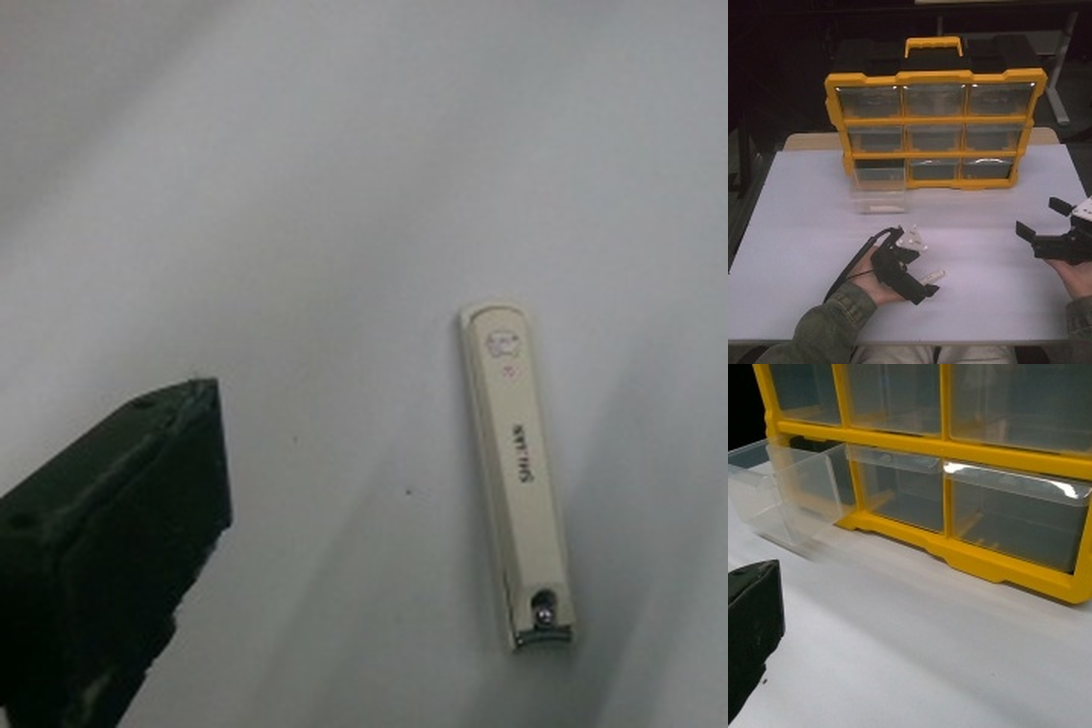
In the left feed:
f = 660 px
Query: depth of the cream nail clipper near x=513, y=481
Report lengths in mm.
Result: ~123 millimeters
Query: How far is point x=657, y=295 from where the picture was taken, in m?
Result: ~0.149 meters
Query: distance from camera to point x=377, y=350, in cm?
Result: ~14.9 centimeters
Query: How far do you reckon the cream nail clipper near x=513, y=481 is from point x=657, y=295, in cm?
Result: ~6.2 centimeters
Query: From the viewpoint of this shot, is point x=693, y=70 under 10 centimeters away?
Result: no
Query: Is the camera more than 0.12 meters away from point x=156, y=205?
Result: yes
